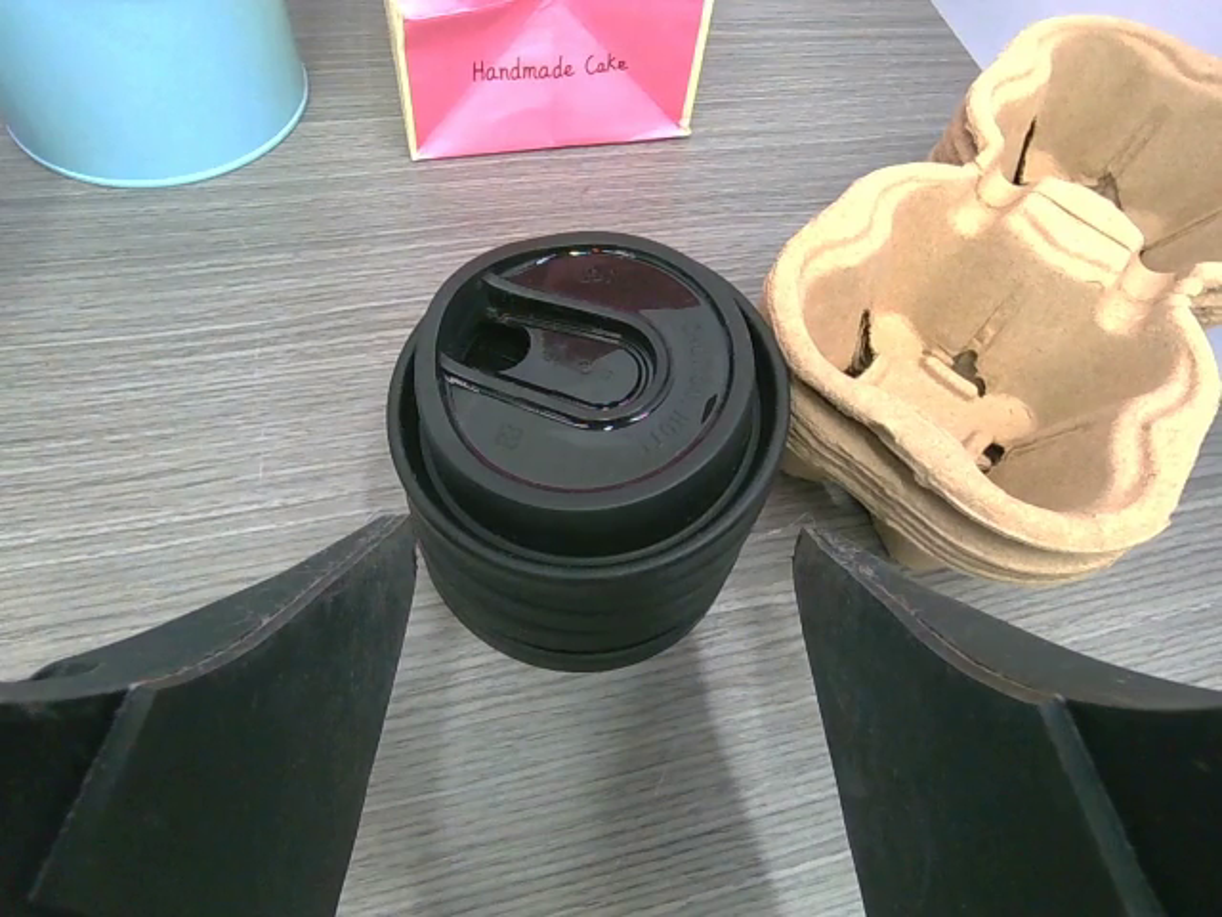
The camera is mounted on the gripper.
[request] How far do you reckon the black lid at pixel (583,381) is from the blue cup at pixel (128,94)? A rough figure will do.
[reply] 0.19 m
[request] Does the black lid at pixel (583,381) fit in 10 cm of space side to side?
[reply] yes
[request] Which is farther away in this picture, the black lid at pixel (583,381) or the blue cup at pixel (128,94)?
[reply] the blue cup
